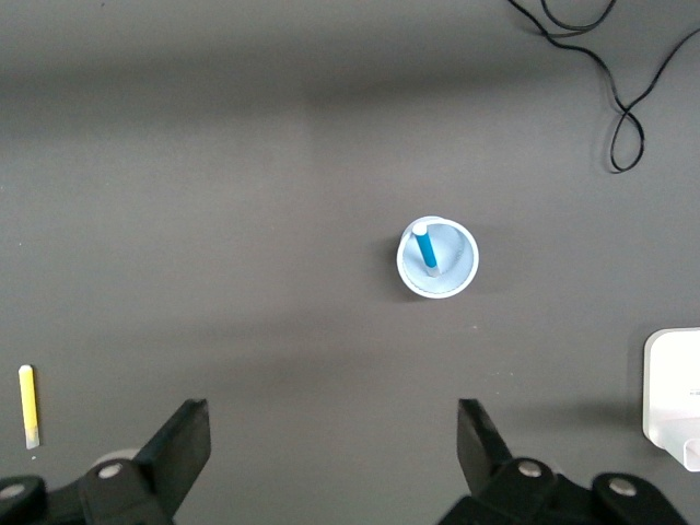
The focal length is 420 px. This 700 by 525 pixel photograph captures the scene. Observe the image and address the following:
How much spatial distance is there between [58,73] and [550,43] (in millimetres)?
643

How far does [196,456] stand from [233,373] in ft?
1.644

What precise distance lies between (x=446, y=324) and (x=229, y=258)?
12.38 inches

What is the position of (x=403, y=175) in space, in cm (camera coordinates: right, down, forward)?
(6.6, -11.6, 55.5)

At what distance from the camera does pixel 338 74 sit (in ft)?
1.774

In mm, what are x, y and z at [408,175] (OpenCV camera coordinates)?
(73, -116, 554)

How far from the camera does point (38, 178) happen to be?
1.934ft

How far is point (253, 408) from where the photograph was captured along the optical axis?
2.042 feet

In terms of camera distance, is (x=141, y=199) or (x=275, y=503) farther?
(x=275, y=503)

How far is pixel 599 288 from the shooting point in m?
0.560

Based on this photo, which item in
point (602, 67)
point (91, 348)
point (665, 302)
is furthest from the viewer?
point (91, 348)

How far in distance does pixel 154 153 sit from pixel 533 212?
1.681 ft

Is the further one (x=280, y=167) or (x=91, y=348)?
(x=91, y=348)

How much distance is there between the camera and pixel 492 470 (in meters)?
0.112

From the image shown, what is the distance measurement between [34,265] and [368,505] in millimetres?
607

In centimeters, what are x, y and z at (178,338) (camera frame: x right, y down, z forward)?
(-25.3, 10.8, 61.3)

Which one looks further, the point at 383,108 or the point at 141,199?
the point at 141,199

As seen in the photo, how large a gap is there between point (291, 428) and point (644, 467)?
20.00 inches

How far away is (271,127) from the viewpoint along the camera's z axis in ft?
1.826

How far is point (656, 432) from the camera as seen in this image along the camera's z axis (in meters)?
0.568

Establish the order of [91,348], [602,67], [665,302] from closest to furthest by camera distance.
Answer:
[602,67] → [665,302] → [91,348]

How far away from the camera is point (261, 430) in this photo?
62.7cm

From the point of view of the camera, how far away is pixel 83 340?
62.3cm
